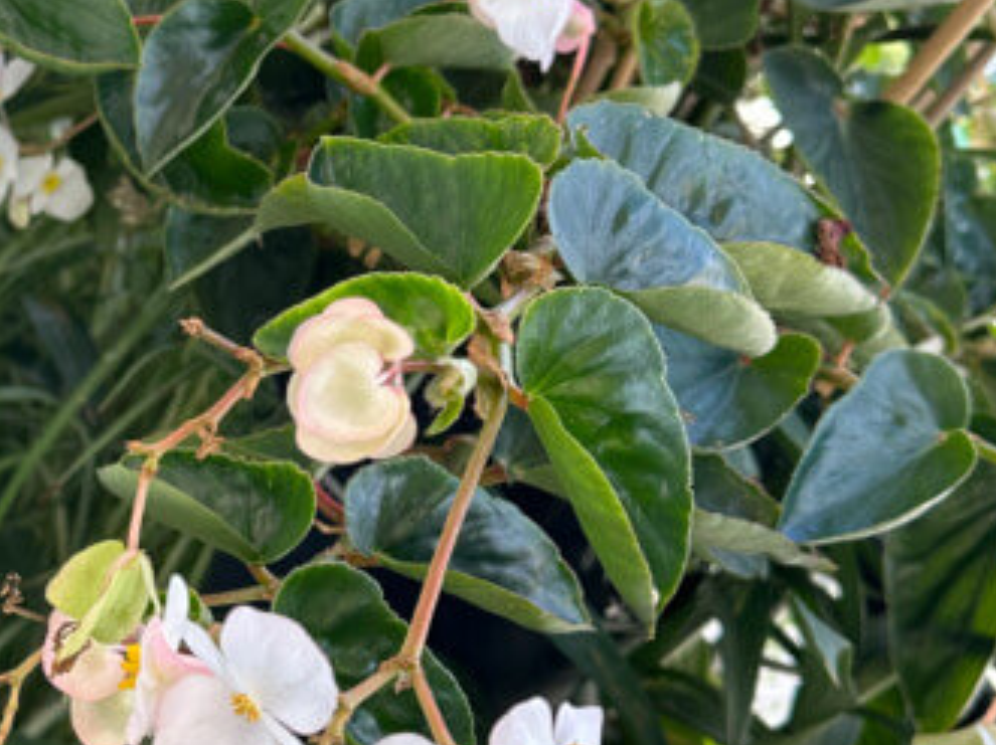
Q1. How far is the green leaf at (611, 435) from me, looking through this camera?
a: 71.6 centimetres
b: 20.0 centimetres
c: 135.3 centimetres
d: 37.8 centimetres
A1. a

Q2. Depth to the surface at (919, 426), please.
a: 82.1 centimetres
b: 41.2 centimetres
A2. a

Q3. Let me check the distance from the surface at (623, 447) to the green leaf at (611, 435). Answer in centimetres.
A3. 0.5 centimetres

Q4. Estimate the depth separation of the surface at (771, 743) relative to the surface at (623, 447).
a: 30.0 centimetres
b: 10.9 centimetres
c: 18.1 centimetres
A4. a

Q5. What distance separates the surface at (182, 164) from the camera?
a: 181.9 centimetres
b: 86.1 centimetres
A5. b

Q6. Estimate the real-world distance between the surface at (771, 743) and the surface at (919, 426).
a: 23.1 centimetres
b: 10.7 centimetres
A6. a

